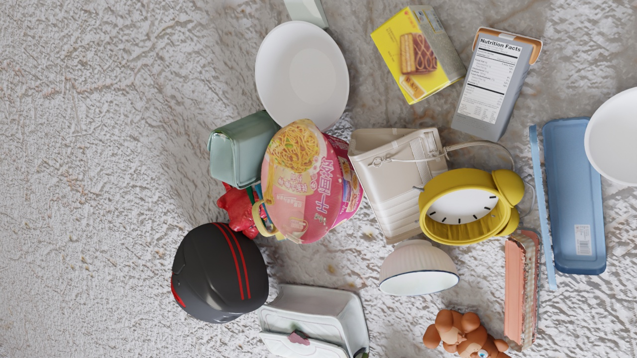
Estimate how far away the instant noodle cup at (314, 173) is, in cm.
69.6
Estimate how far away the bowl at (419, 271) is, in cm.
69.3
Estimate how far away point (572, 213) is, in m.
0.517
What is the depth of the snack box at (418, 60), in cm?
58.2
